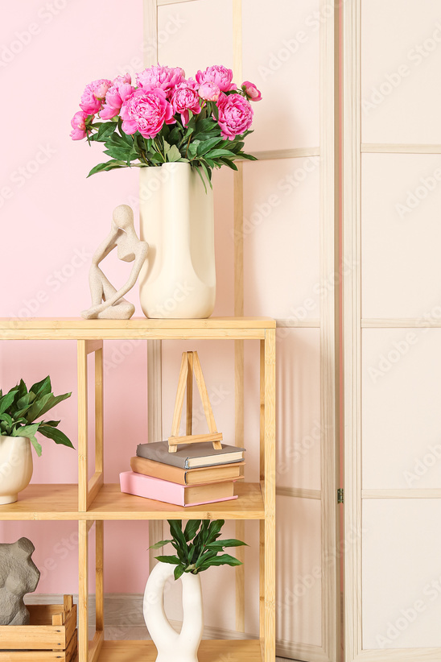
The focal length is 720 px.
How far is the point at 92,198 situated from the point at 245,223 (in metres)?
0.53

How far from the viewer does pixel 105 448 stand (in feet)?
7.45

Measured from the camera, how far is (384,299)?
1.93 meters

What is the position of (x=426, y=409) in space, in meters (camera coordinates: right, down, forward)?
(0.56, 0.21, 1.94)

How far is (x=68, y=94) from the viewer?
2.23 meters

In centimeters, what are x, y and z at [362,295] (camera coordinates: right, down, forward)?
(38, -10, 193)

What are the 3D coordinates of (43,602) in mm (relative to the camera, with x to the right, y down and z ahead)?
(-555, 846, 2236)

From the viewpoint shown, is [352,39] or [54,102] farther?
[54,102]

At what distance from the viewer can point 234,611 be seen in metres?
2.06

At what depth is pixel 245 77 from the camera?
199cm

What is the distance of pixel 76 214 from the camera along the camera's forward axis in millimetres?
2253

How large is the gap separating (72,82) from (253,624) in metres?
1.71

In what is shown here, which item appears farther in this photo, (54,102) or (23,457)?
(54,102)

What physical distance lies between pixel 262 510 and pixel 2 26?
1.66 metres

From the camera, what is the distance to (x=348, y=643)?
1925 mm

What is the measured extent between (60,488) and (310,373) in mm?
750

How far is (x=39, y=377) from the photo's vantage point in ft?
7.41

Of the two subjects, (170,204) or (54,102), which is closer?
(170,204)

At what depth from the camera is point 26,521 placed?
2.27 m

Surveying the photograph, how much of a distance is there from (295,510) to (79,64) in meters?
1.50

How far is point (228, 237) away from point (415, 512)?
3.02ft
